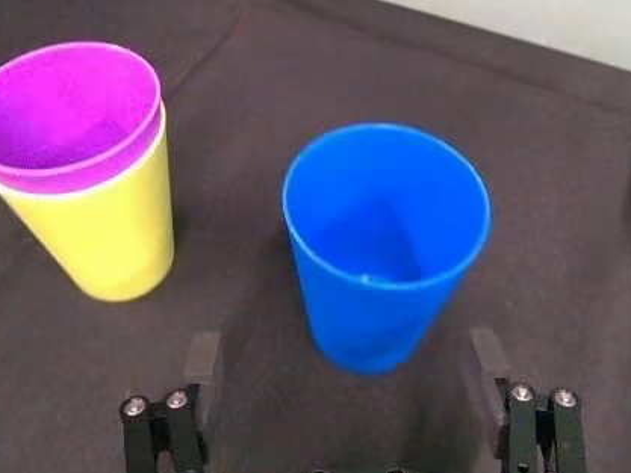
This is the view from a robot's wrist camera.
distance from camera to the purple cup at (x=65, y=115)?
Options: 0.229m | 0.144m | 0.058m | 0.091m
0.229m
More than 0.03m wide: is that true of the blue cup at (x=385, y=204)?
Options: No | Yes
Yes
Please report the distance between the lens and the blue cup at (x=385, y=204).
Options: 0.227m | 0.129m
0.227m
